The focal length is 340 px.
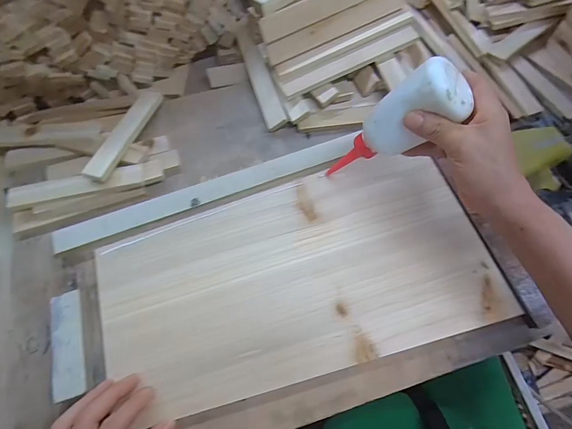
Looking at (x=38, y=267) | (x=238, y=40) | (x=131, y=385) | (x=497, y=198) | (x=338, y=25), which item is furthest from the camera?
(x=238, y=40)

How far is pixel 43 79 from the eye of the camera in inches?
17.67

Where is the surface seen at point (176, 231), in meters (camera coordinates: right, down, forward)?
(-0.127, 0.020, 0.398)

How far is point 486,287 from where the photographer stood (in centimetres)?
37.7

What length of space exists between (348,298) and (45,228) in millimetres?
369

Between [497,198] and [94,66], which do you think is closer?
[497,198]

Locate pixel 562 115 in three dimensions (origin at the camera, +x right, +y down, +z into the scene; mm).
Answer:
(382, -137, 476)

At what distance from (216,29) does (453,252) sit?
1.475 ft

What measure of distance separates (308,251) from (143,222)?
199mm

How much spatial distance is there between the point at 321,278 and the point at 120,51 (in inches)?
16.12

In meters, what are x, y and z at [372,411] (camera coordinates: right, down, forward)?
(0.108, 0.245, 0.429)

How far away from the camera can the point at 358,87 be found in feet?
1.627

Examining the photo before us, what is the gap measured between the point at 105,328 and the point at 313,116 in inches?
14.33

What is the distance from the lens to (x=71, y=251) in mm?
401

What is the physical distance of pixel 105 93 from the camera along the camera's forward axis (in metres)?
0.518

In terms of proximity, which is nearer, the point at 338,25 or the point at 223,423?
the point at 223,423

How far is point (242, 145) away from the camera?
477 mm

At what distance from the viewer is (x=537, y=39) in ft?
1.745

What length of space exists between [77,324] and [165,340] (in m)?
0.096

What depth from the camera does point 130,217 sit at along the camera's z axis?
16.25 inches

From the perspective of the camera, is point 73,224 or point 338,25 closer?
point 73,224

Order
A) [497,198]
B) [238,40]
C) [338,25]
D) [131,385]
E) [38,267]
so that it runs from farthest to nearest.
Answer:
[238,40]
[338,25]
[38,267]
[131,385]
[497,198]

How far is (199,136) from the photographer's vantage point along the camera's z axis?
1.578 feet
